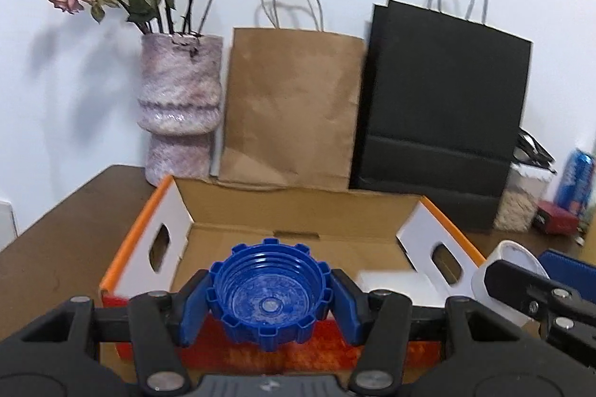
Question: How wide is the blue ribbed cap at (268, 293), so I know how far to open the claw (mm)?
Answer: 49 mm

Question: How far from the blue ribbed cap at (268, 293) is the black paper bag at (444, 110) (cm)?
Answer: 43.7 cm

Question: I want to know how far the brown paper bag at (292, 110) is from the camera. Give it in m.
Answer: 0.527 m

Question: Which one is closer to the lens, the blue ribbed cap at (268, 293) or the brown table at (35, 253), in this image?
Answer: the blue ribbed cap

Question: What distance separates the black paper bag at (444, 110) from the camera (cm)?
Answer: 46.6 cm

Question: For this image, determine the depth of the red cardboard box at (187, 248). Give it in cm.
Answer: 40.0 cm

